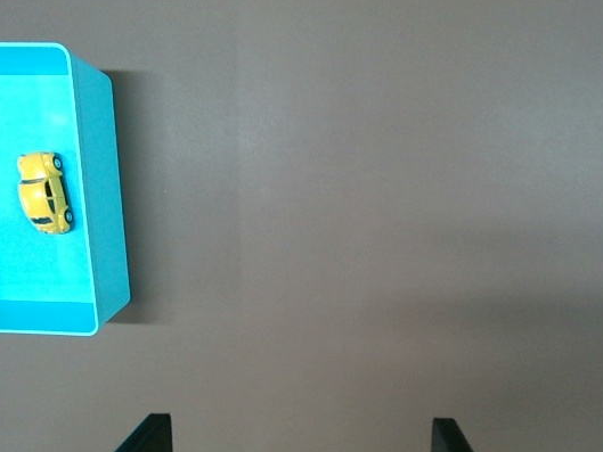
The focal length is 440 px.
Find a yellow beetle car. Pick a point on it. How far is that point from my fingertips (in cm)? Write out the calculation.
Where the fingertips would meet: pixel (303, 442), depth ~ 16.4 cm
Yellow beetle car: pixel (45, 203), depth ~ 55.4 cm
Forward = object depth - fingertip depth = 55.4 - 16.4 = 39.0 cm
Right of the fingertips ~ -35.1 cm
Down from the fingertips ~ -15.4 cm
Straight-line distance = sqrt(forward**2 + right**2 + down**2) = sqrt(39.0**2 + (-35.1)**2 + (-15.4)**2) = 54.7 cm
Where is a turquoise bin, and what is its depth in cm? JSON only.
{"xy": [32, 97], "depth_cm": 56.2}
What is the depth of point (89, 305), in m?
0.611
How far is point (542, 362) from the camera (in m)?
0.609
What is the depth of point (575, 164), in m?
0.550
